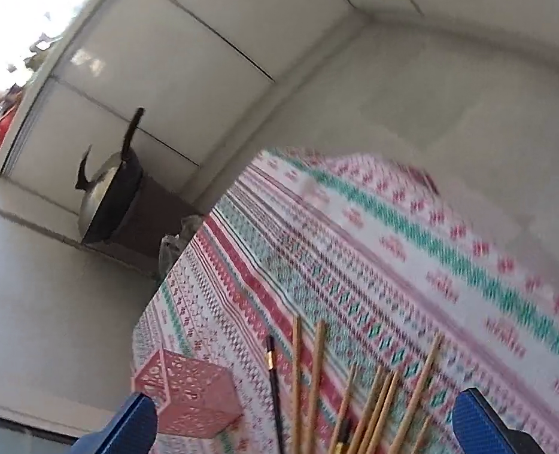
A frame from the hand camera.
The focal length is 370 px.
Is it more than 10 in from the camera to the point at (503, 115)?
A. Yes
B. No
A
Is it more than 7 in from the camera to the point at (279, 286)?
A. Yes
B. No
A
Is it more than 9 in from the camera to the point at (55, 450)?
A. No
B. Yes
B
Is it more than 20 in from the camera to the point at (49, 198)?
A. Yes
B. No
A
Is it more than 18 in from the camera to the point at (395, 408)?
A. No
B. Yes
A
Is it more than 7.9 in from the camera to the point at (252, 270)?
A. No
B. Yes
B
